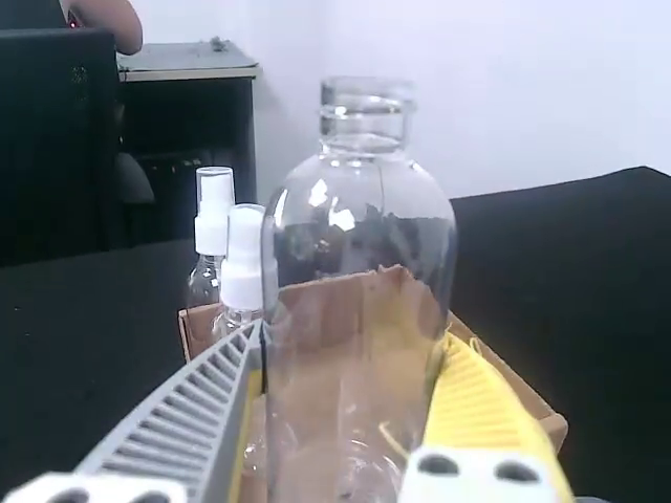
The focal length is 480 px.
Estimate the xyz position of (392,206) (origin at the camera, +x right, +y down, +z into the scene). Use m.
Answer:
(0.014, -0.008, 0.093)

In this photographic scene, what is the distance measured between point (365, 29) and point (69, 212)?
865mm

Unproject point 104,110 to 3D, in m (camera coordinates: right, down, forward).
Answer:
(-0.319, -0.197, 0.699)

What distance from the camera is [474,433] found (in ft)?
0.289

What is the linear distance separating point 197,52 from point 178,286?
58.99 inches

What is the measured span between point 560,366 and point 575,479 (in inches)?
3.85

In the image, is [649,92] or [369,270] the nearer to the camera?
[369,270]

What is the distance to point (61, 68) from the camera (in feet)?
2.159

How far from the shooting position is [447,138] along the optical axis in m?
1.037

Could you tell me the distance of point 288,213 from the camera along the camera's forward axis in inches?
3.89

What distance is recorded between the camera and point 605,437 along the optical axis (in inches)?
11.47

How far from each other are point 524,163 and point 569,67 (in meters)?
0.178

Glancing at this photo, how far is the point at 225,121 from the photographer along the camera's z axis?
165.1 centimetres

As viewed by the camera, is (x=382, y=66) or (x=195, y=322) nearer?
(x=195, y=322)

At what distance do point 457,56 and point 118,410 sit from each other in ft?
3.018

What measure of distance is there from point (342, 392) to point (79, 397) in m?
0.271

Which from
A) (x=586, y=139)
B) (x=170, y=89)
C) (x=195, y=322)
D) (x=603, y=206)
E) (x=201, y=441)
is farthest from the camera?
(x=170, y=89)

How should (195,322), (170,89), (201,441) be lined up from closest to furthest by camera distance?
1. (201,441)
2. (195,322)
3. (170,89)

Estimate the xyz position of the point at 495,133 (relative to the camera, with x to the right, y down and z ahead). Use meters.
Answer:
(0.334, -0.217, 0.925)

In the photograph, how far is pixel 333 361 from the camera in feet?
0.326

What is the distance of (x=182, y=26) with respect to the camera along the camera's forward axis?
173.9 centimetres

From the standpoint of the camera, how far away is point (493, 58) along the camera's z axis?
89.5 cm

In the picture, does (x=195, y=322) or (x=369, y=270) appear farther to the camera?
(x=195, y=322)
